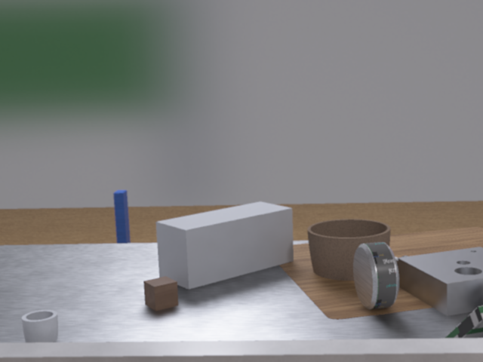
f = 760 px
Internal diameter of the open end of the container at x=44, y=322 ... 3.1 centimetres
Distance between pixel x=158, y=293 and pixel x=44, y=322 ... 15.9 centimetres
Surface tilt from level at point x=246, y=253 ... 90°
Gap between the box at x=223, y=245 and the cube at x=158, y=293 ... 4.6 centimetres
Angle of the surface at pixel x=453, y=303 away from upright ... 0°
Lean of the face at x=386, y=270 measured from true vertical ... 25°
